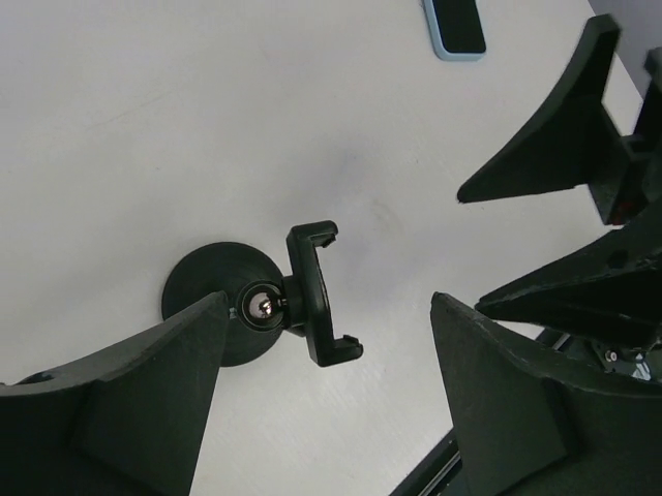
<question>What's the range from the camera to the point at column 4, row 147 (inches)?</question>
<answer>Depth: 12.8 in.</answer>
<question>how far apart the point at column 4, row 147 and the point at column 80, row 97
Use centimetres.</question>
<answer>Around 7.2 cm.</answer>
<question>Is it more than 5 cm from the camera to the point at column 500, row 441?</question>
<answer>Yes</answer>
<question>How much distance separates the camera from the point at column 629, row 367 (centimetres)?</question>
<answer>Close to 53.0 cm.</answer>
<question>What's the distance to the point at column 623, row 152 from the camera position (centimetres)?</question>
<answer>Roughly 20.9 cm from the viewpoint.</answer>
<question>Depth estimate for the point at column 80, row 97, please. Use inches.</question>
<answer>Its depth is about 13.7 in.</answer>
